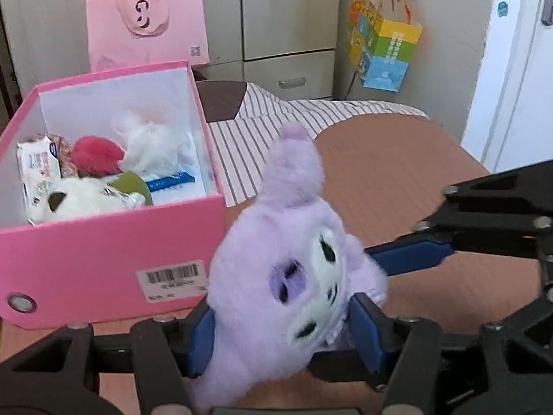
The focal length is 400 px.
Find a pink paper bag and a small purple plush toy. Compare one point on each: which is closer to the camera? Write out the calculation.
Pink paper bag: at (149, 22), depth ≈ 88.1 cm
Small purple plush toy: at (287, 270), depth ≈ 13.8 cm
Compare the depths: 13.8 < 88.1
Answer: small purple plush toy
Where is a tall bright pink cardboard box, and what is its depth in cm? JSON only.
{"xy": [137, 262], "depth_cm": 25.3}
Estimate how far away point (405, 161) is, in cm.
48.3
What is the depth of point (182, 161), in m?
0.43
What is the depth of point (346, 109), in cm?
58.4
